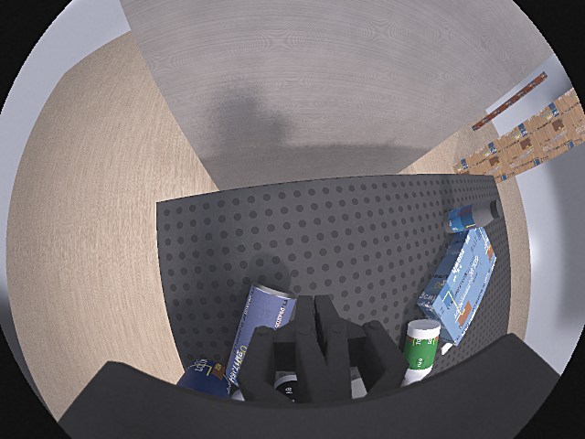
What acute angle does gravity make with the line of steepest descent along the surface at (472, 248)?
90 deg
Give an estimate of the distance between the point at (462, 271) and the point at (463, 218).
9 cm
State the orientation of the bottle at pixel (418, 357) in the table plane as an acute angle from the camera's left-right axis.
88 deg
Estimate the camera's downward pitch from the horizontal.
76 deg
